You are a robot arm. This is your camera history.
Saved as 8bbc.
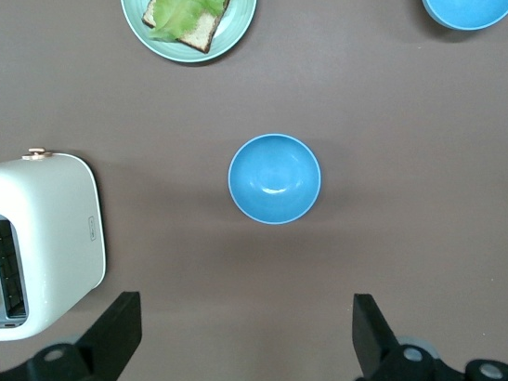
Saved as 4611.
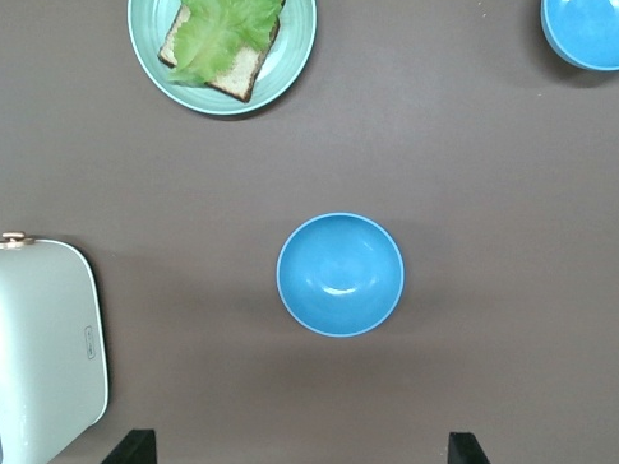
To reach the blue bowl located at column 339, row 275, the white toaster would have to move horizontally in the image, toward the right.
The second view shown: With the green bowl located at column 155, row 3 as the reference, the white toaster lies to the left in the picture.
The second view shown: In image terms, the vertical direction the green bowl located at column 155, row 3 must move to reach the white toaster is down.
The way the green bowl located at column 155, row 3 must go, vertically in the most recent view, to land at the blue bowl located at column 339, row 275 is down.
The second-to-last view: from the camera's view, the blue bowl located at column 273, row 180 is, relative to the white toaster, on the right.
